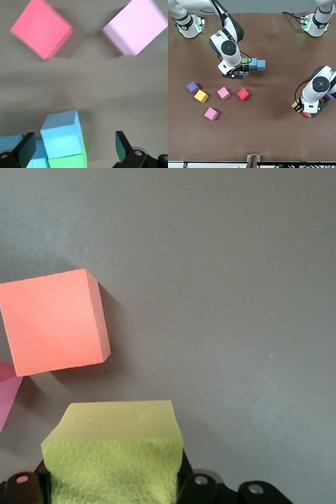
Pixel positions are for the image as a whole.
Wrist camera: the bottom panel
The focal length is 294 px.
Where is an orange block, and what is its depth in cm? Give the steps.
Position in the image: (53, 321)
Opposite edges: (45, 276), (62, 369)
Span in the image = sqrt((62 - 45)^2 + (369 - 276)^2) = 95 px
Physical span: about 6.1 cm
Depth = focal length * physical span / span in the image = 294 * 6.1 / 95 = 18.9 cm
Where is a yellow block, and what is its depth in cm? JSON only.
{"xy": [113, 467], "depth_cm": 12.2}
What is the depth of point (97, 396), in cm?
25.5
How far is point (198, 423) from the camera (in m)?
0.257
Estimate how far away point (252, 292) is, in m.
0.247
